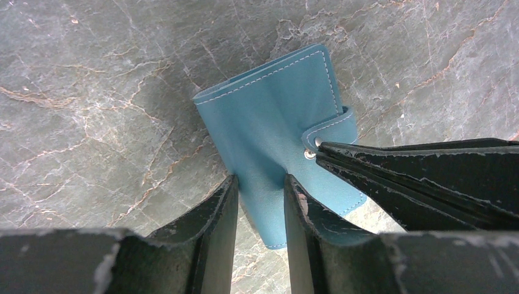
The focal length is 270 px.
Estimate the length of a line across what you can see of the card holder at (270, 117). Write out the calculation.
Actual span: about 7.7 cm
Edges: (233, 173), (355, 117)
Apparent span = sqrt((355 - 233)^2 + (173 - 117)^2) = 134 px
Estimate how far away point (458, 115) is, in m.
0.217
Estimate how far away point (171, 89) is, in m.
0.135
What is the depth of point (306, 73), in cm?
13.3
